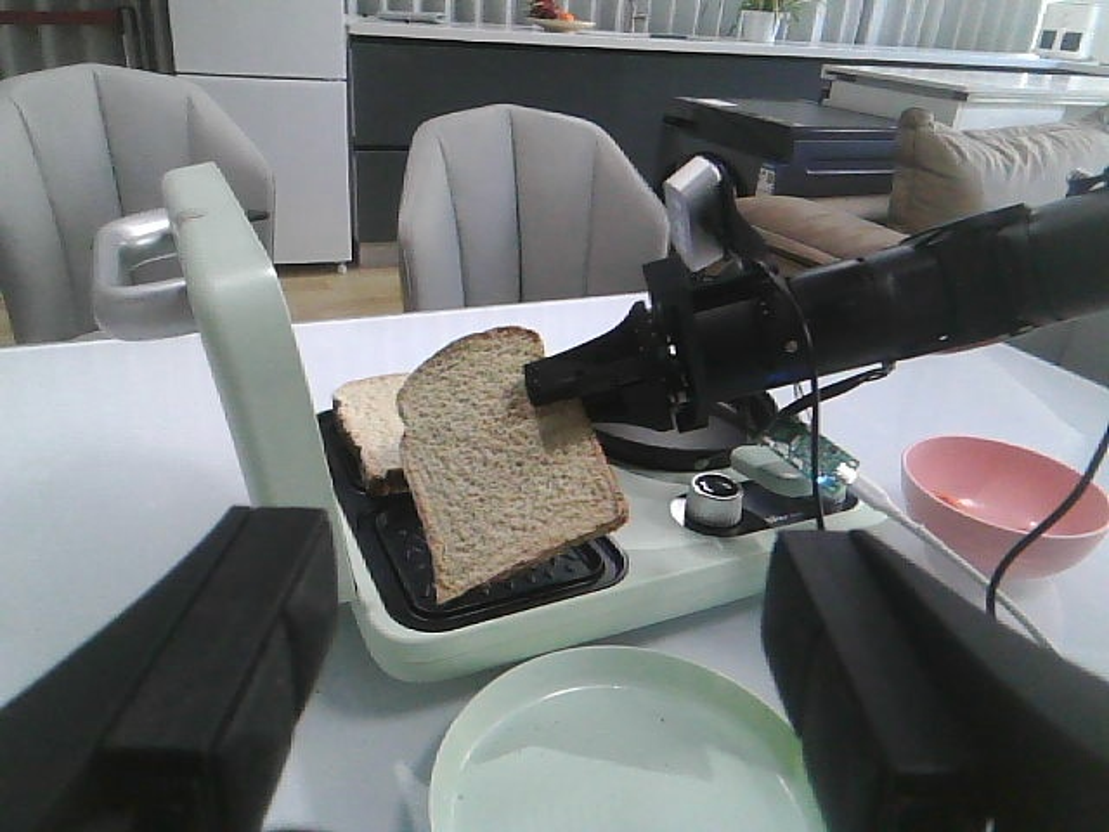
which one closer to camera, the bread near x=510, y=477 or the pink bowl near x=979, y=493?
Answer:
bread
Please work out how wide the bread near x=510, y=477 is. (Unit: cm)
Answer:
9.8
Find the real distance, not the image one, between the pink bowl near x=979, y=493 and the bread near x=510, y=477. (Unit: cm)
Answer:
40.2
